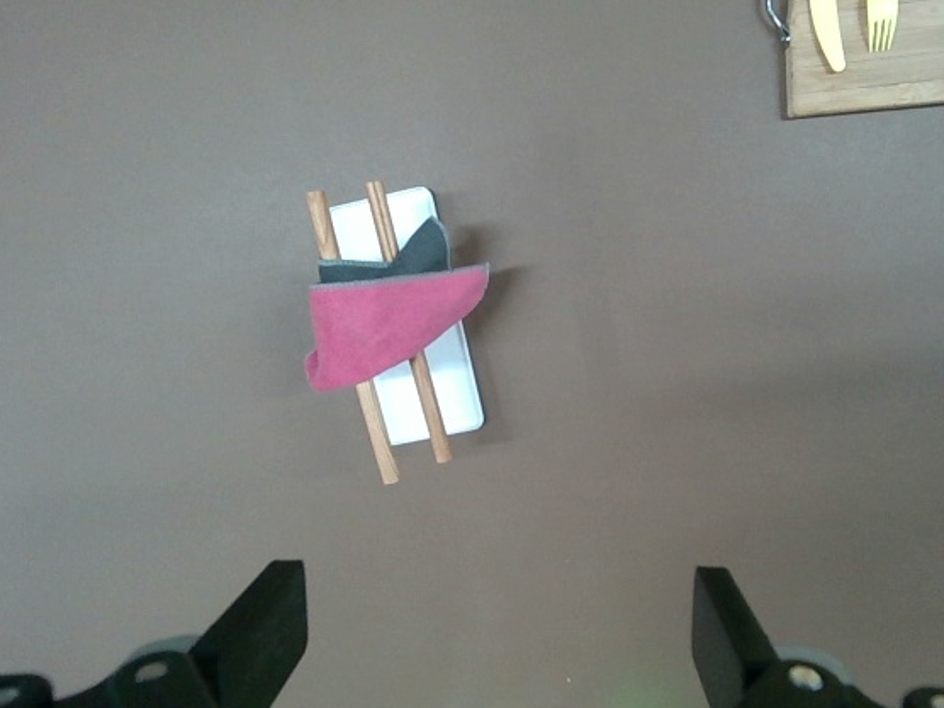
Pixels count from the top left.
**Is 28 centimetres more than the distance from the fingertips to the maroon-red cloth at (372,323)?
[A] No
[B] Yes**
A

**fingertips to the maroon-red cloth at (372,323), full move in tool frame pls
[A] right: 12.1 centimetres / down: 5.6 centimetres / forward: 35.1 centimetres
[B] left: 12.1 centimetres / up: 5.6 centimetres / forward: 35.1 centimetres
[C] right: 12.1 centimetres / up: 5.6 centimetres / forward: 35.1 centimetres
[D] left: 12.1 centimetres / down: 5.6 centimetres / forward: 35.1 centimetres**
B

